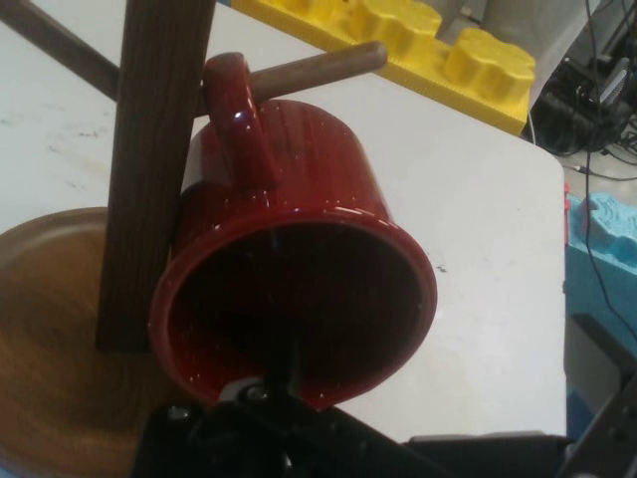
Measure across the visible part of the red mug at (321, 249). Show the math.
Actual size ≈ 8.8 cm
Endpoints: (180, 218), (433, 275)
Size in pixels = √((433 - 180)² + (275 - 218)²) = 259 px
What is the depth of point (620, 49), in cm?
191.3
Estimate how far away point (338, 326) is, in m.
0.256
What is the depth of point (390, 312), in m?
0.236
